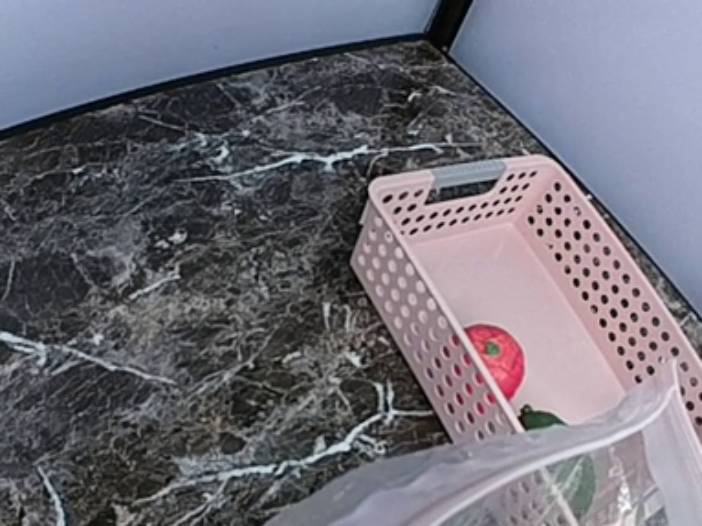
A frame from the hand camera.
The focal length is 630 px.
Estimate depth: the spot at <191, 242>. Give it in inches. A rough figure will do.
19 in

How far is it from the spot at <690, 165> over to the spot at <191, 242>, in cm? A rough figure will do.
55 cm

